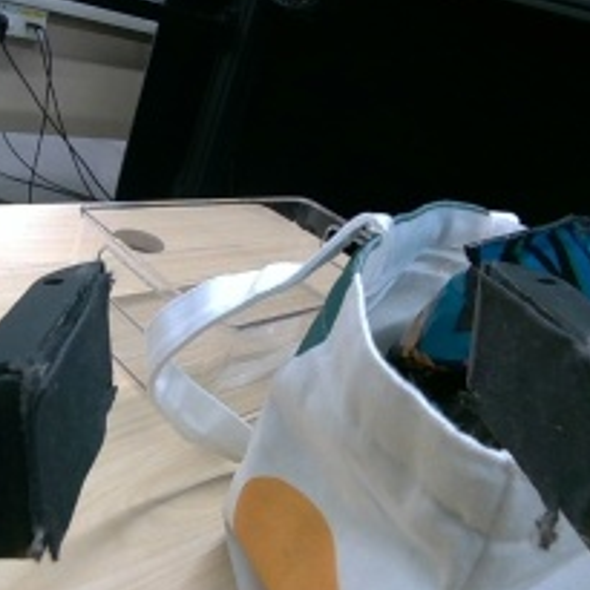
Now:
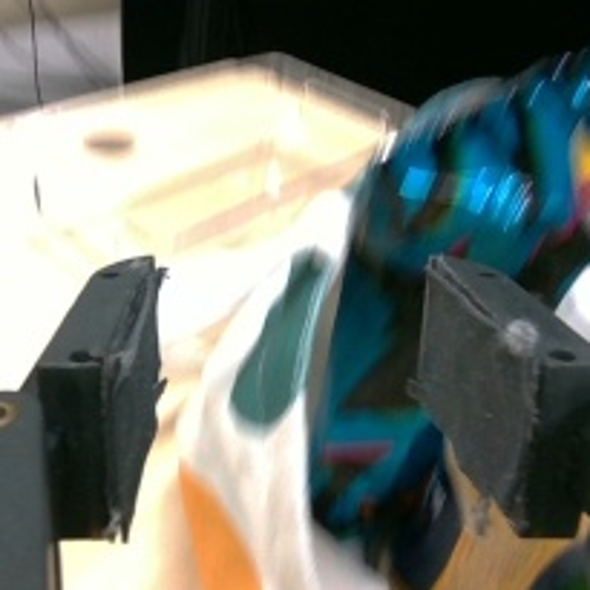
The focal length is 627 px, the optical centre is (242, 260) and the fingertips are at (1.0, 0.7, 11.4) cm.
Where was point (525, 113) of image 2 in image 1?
[561, 244]
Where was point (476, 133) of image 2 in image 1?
[529, 250]
